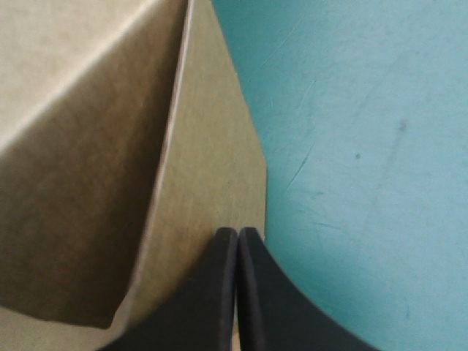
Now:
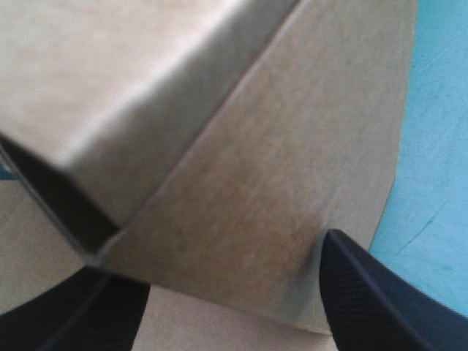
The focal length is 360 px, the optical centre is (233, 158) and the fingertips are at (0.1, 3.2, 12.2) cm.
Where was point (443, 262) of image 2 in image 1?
[317, 189]
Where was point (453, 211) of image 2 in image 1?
[318, 151]
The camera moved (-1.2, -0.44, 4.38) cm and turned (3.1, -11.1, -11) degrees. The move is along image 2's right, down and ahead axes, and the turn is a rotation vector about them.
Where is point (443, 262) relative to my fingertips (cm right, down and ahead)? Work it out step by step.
In image 1: (317, 189)
Lens distortion: small
Without the rotation = (317, 189) rotated by (-3.1, 11.1, 11) degrees = (385, 235)
Parallax in x = 385 - 443 = -58 px
Pixels from centre = 385 - 233 = 152 px
Depth = (focal length × move right - pixels from centre × move ahead) / parallax = (360 × (-1.2) - 152 × 4.38) / (-58) = (-432 - 665.76) / (-58) = -1097.76 / (-58) = 18.9 cm
Right of the camera = (x - centre x) × depth / focal length = (443 - 233) × 18.9 / 360 = 11.0 cm
Down from the camera = (y - centre y) × depth / focal length = (262 - 158) × 18.9 / 360 = 5.5 cm
From the fingertips = (right, down, depth) - fingertips = (11.0, 5.5, 18.9) - (0.1, 3.2, 12.2) = (10.9, 2.3, 6.7) cm
Between the fingers? no
